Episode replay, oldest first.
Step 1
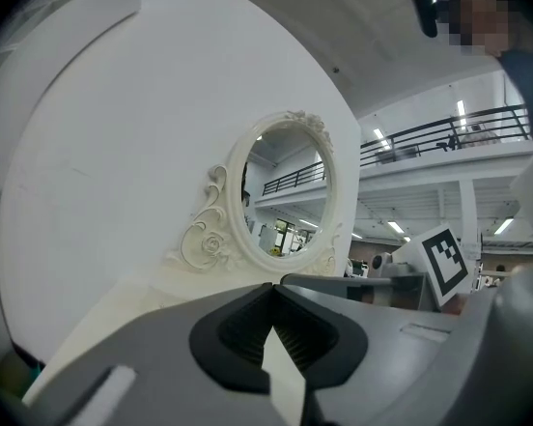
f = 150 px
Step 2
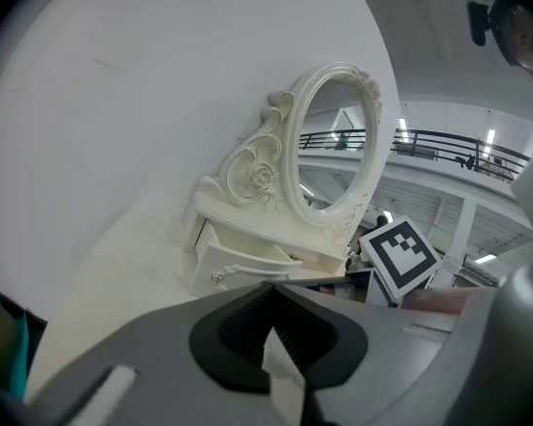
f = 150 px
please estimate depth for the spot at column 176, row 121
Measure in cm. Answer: About 26.2 cm from the camera.
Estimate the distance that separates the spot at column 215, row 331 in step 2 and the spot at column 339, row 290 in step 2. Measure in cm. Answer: Estimated: 12.0 cm.
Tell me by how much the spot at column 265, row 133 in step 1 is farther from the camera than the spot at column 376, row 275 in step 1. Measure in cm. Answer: It's 38.3 cm deeper.
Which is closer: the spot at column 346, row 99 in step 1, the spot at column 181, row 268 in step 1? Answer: Pretty sure it's the spot at column 181, row 268 in step 1.
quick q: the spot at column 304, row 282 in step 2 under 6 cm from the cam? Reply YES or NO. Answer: NO
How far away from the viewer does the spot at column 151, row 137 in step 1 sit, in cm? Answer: The depth is 35.9 cm.
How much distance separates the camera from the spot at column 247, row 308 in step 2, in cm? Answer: Roughly 7.4 cm from the viewpoint.
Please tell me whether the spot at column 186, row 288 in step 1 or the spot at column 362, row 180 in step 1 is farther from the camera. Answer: The spot at column 362, row 180 in step 1 is the farther one.
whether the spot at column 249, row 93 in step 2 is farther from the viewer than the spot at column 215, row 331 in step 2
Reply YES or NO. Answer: YES
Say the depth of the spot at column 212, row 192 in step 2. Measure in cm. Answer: Its depth is about 32.0 cm.
